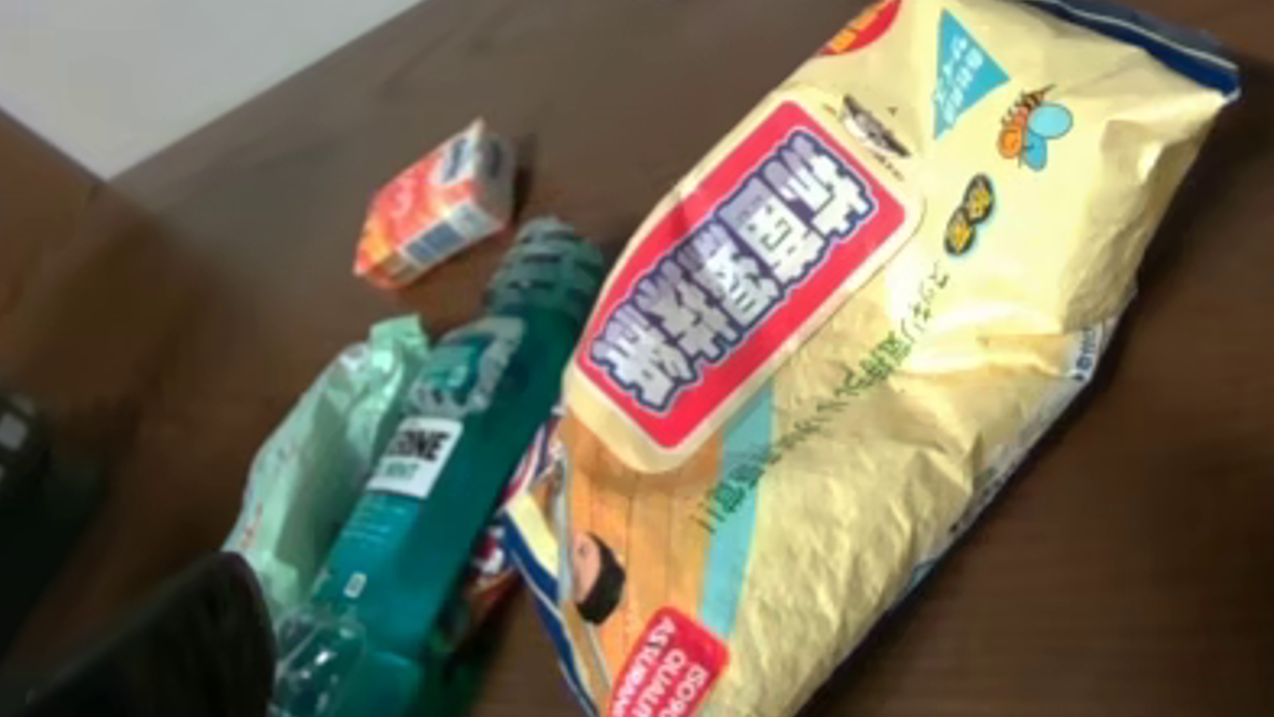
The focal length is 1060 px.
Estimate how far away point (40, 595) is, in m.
0.50
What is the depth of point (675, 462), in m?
0.22
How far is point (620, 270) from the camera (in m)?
0.25
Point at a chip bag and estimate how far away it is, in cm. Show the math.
Position in the image: (863, 300)
Endpoints: (666, 202), (988, 498)
Span in the image = √((988 - 666)² + (498 - 202)²) = 437 px
Actual span ≈ 10.0 cm
Distance from the camera = focal length · actual span / span in the image = 1060 · 10.0 / 437 = 24.3 cm
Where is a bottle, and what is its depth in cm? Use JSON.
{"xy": [481, 394], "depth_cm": 30.5}
